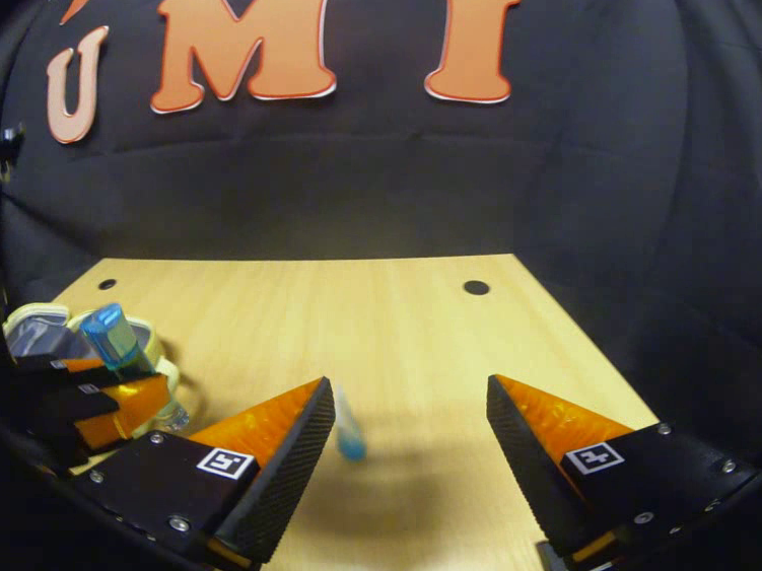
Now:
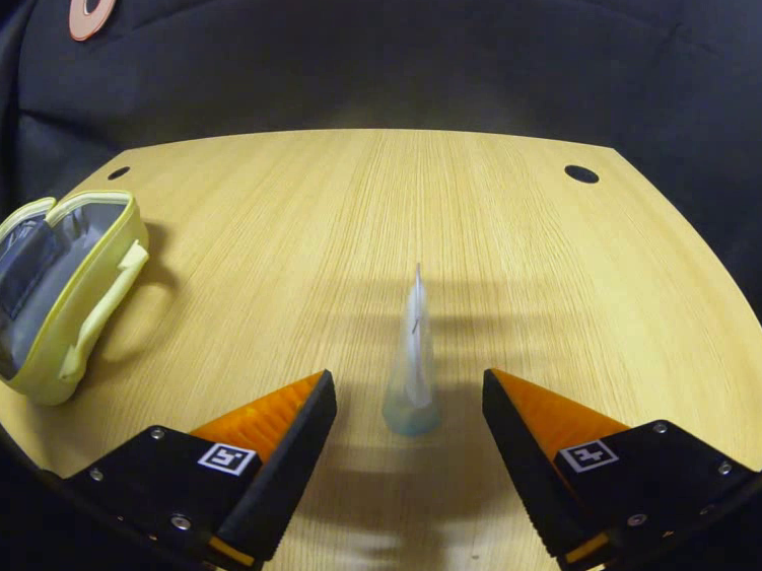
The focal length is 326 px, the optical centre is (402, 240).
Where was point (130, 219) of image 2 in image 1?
[159, 342]
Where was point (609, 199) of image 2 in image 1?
[498, 307]
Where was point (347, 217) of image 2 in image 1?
[304, 338]
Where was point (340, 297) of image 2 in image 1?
hidden
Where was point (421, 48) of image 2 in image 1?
[348, 197]
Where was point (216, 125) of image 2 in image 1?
[190, 250]
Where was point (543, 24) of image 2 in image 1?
[442, 167]
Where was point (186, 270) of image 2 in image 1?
[198, 375]
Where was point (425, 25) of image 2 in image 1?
[350, 179]
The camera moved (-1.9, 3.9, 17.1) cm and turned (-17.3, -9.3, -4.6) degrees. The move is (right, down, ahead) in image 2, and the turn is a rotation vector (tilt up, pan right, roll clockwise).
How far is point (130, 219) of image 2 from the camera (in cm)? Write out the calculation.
Match in image 1: (159, 342)
Lens distortion: too large to triangulate
Depth by eye: about 21.6 cm
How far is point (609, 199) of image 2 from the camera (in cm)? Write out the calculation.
Match in image 1: (498, 307)
Lens distortion: too large to triangulate
Depth by eye: about 37.6 cm
